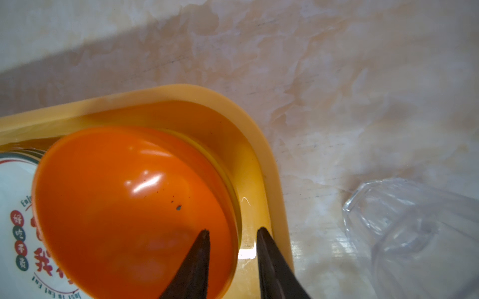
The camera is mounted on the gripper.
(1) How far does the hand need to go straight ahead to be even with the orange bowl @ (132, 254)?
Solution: 1.2 centimeters.
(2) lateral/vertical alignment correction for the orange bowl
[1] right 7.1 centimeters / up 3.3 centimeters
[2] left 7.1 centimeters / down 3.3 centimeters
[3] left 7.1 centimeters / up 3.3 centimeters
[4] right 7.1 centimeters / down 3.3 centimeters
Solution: 2
